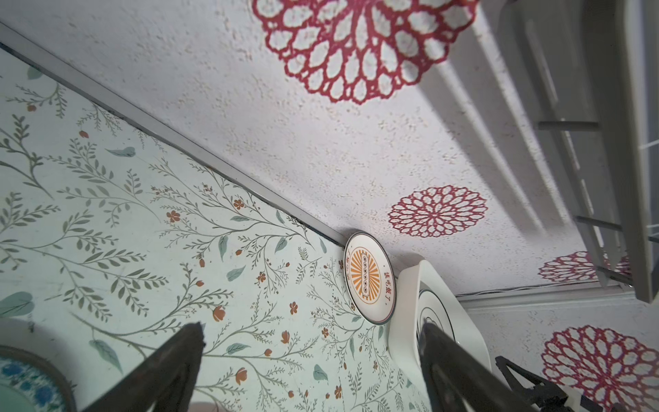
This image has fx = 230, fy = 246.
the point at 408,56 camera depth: 24.3 cm
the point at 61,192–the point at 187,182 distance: 12.0 cm
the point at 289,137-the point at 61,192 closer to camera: The point at 61,192
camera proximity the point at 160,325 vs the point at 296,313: The point at 160,325
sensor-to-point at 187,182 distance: 31.9 cm
